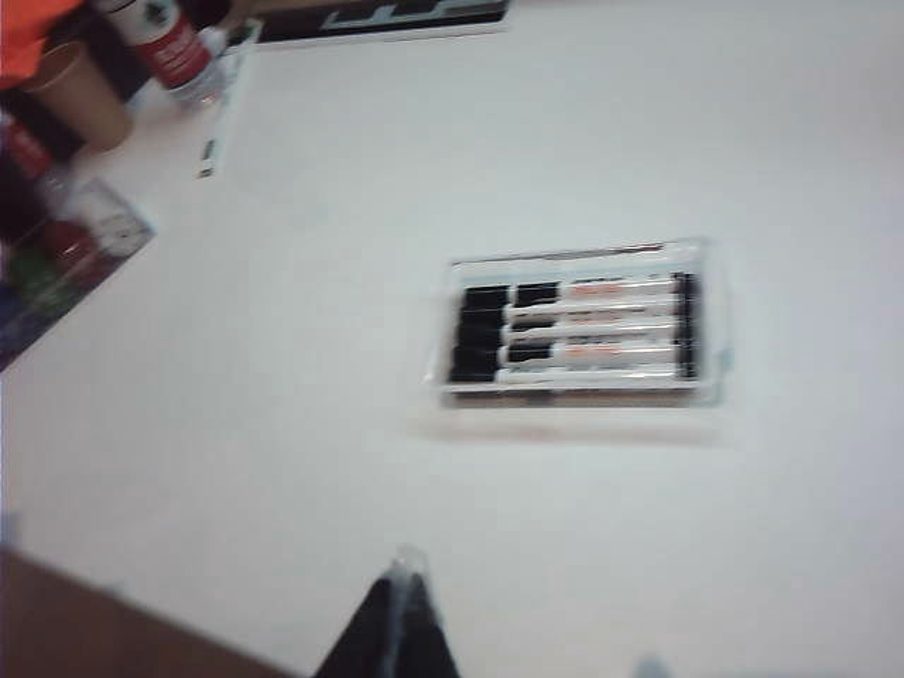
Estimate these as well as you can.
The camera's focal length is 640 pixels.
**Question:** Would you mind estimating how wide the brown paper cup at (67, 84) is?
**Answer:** approximately 6 centimeters

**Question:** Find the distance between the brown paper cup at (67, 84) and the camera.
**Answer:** approximately 66 centimeters

